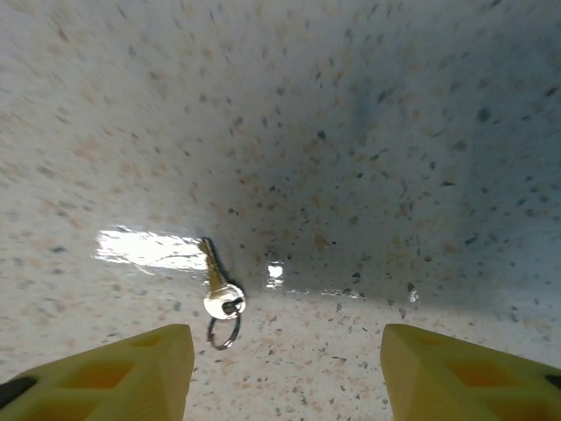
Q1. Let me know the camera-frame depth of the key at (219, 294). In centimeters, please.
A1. Around 12.1 centimeters.

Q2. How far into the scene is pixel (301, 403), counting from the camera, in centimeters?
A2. Around 13.2 centimeters.

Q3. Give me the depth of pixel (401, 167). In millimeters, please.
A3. Around 104 millimeters.

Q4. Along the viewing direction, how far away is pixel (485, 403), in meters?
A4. Around 0.058 meters.

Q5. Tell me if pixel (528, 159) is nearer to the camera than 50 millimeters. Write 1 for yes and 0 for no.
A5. 0

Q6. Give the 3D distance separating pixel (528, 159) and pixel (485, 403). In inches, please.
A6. Around 2.9 inches.

